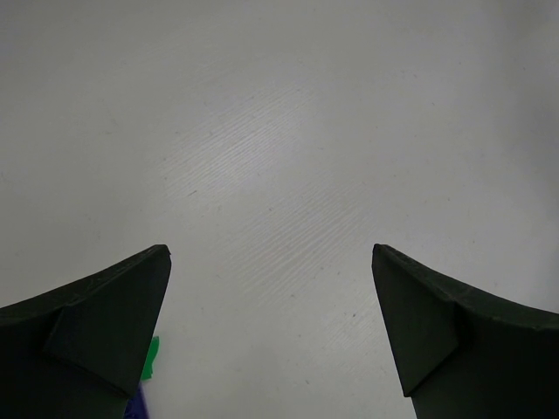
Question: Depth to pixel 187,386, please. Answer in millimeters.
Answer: Roughly 316 millimeters

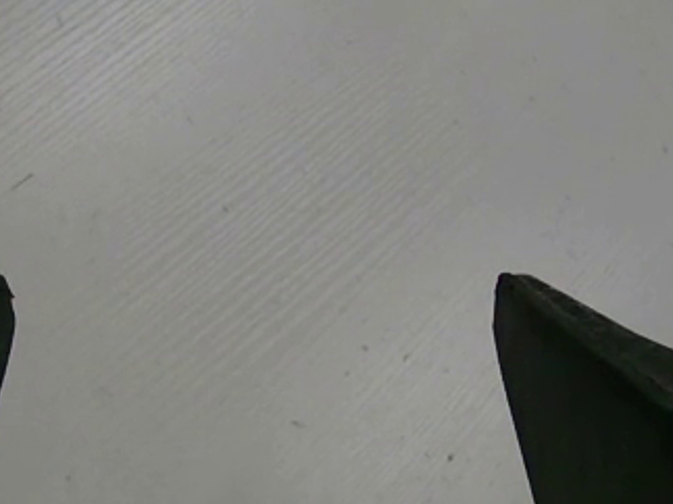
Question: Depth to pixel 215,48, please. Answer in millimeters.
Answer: Roughly 343 millimeters

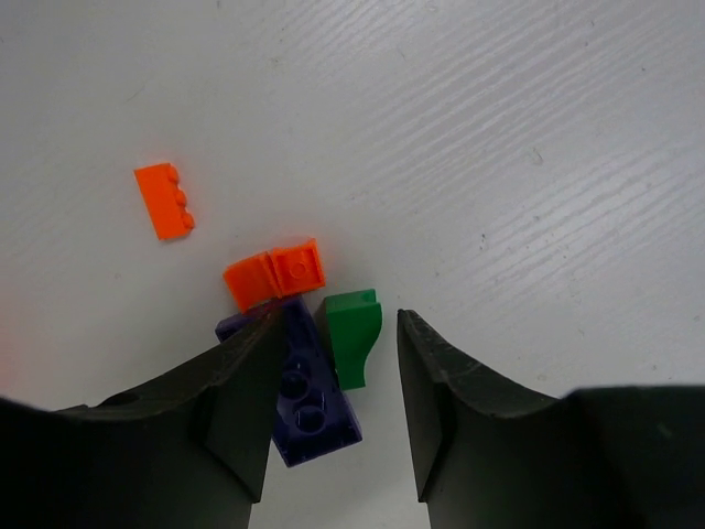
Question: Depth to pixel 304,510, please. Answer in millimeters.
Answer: Roughly 190 millimeters

